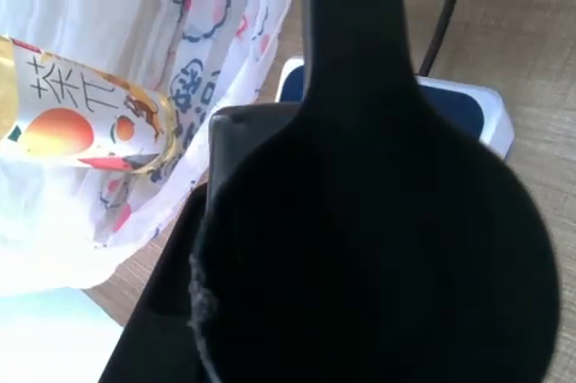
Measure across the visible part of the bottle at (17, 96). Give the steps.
Actual size ≈ 6.6 cm
Edge pixels: (7, 156), (27, 44)
Size in the image = √((27 - 7)² + (156 - 44)²) = 114 px
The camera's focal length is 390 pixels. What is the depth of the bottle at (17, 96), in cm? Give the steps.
Distance from the camera = focal length · actual size / size in the image = 390 · 6.6 / 114 = 22.6 cm
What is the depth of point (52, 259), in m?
0.28
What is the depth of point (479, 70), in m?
0.20
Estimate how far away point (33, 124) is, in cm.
22.1
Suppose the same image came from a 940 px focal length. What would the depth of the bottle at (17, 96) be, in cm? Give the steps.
Distance from the camera = focal length · actual size / size in the image = 940 · 6.6 / 114 = 54.4 cm
